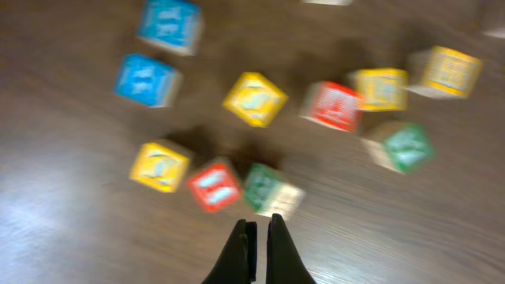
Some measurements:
Is the green-bordered cube located at [397, 143] the wrong answer to 'which is more to the right in this image, the green-bordered cube located at [397, 143] or the red-faced cube located at [215, 185]?'
Return JSON. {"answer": "no"}
As a shutter curtain closes across the frame starting from the left, which is hidden last, the green-bordered cube located at [397, 143] or the red-faced cube located at [215, 185]? Return JSON. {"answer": "the green-bordered cube"}
